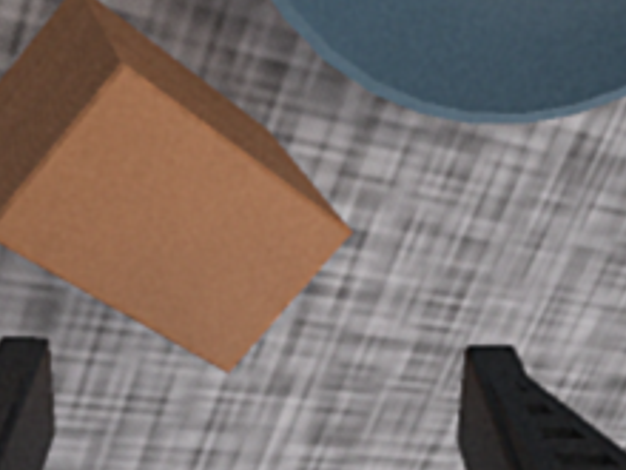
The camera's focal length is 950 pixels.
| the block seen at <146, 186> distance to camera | 7.9 inches |
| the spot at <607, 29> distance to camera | 10.4 inches |
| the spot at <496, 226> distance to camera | 12.9 inches |
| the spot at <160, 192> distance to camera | 8.0 inches |
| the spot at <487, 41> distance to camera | 10.2 inches |
